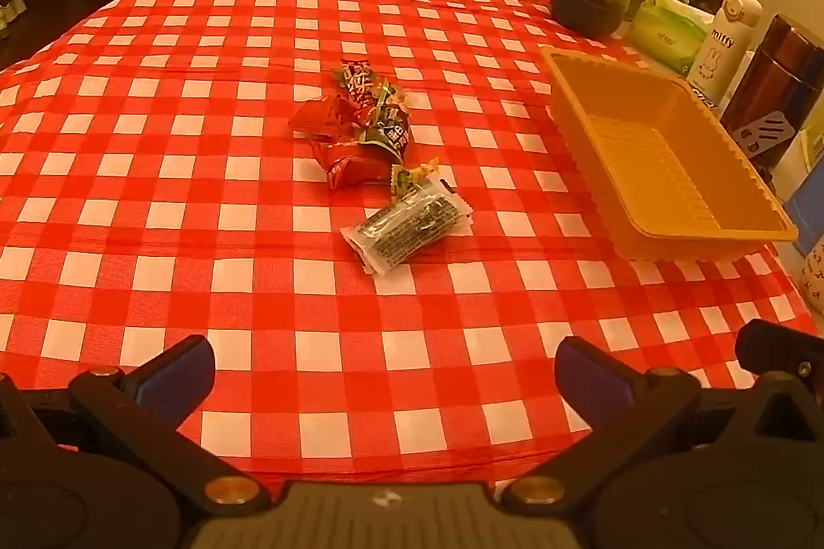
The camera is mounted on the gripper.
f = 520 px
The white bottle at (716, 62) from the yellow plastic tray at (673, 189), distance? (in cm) The distance is about 30.1cm.
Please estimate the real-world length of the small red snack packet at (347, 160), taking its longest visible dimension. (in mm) About 56mm.
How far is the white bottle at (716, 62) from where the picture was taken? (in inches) Its depth is about 25.2in.
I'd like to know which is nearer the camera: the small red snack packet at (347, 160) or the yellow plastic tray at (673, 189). The small red snack packet.
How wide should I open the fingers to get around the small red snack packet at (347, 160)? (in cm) Roughly 3.6cm.
